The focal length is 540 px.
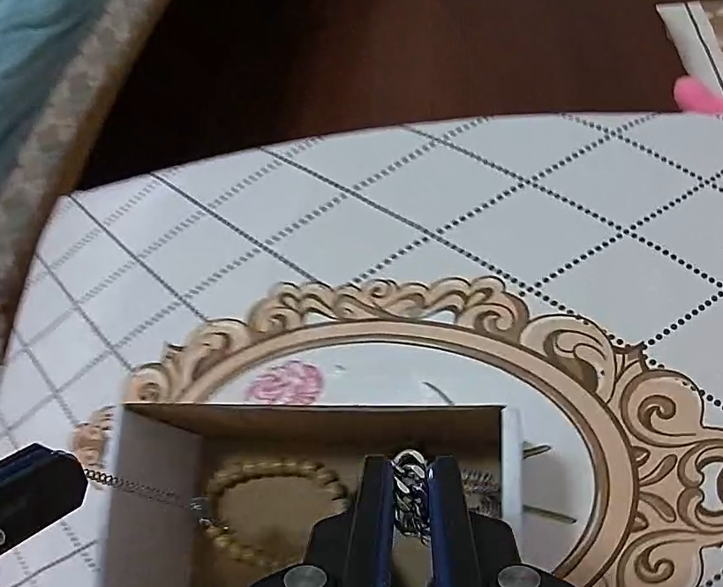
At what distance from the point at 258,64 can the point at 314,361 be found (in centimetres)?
105.5

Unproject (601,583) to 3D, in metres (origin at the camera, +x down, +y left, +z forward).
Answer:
(0.129, -0.106, 0.201)

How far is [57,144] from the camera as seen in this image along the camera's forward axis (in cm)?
55.9

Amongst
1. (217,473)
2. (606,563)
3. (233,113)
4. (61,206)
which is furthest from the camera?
(233,113)

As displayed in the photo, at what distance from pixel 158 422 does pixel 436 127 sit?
0.785 ft

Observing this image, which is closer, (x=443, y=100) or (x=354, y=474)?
(x=354, y=474)

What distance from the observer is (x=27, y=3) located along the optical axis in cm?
50.8

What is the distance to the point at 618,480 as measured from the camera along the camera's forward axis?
0.218m

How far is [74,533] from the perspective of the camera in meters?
0.297

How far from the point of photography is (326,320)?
0.301 m

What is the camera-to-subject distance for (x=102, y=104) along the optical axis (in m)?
0.648

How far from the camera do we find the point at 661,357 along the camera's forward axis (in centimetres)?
23.4

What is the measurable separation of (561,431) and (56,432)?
0.328 m

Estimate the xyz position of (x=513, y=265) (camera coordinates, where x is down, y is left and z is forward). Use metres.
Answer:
(-0.015, -0.080, 0.279)

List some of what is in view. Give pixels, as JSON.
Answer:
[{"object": "bead bracelet", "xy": [272, 468]}, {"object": "silver chain", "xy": [409, 484]}]

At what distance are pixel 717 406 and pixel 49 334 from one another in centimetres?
44.4

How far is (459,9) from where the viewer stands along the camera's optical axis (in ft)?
3.442

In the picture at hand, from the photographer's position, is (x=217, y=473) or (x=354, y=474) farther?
(x=217, y=473)
